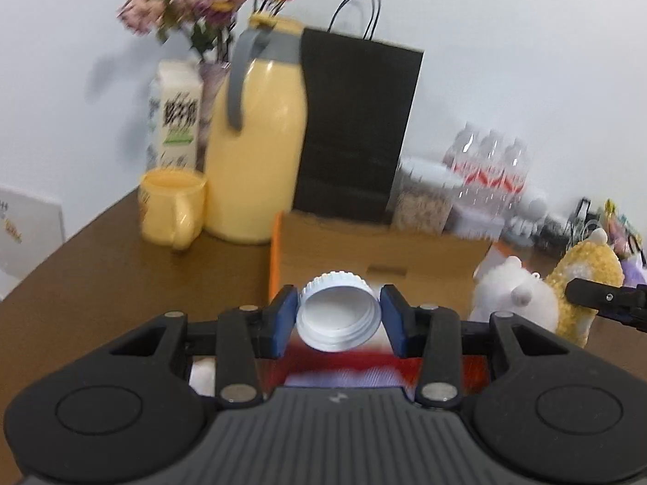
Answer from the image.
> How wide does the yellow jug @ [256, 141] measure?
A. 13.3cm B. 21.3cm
A.
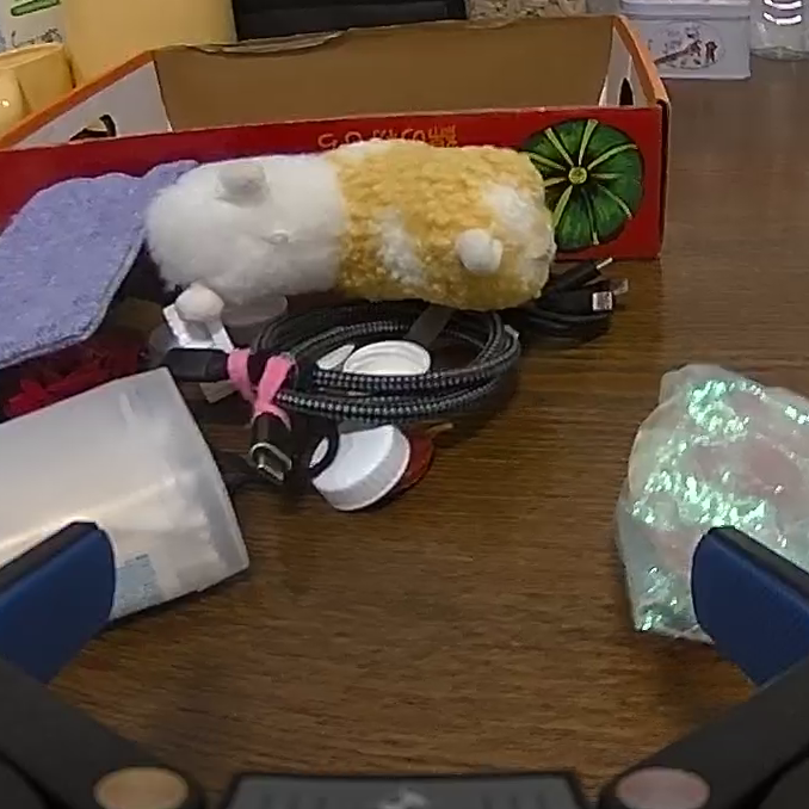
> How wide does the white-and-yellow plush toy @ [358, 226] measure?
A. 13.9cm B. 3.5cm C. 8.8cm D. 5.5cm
D.
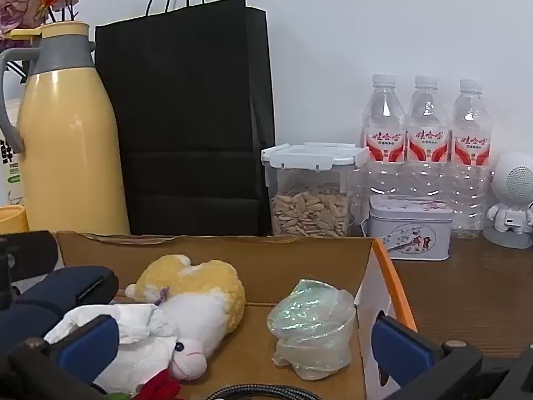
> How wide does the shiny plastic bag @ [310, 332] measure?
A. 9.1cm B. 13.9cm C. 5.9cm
C.
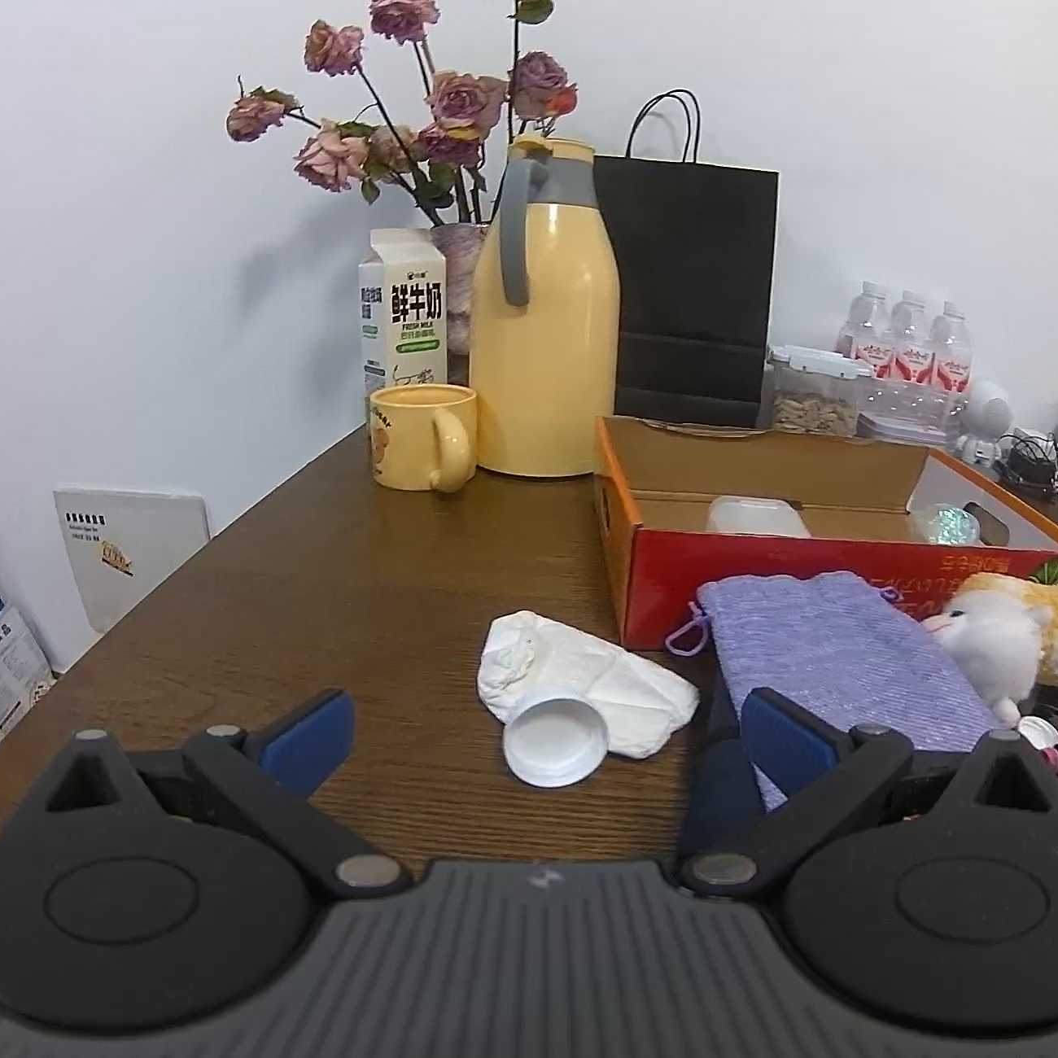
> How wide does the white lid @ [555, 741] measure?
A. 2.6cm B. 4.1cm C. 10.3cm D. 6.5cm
B.
